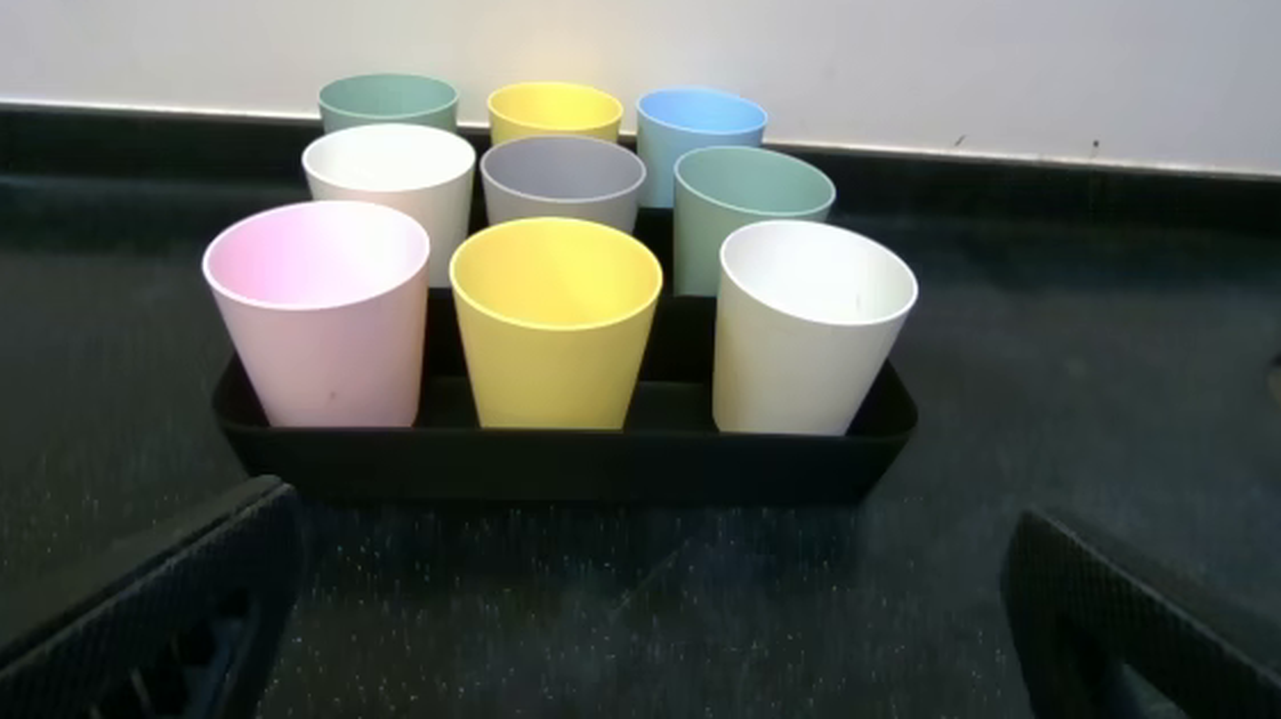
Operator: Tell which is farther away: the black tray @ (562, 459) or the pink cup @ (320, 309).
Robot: The black tray.
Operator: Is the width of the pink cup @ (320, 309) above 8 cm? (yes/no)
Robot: No.
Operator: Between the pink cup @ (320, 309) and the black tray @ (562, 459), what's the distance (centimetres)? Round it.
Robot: 10 cm.
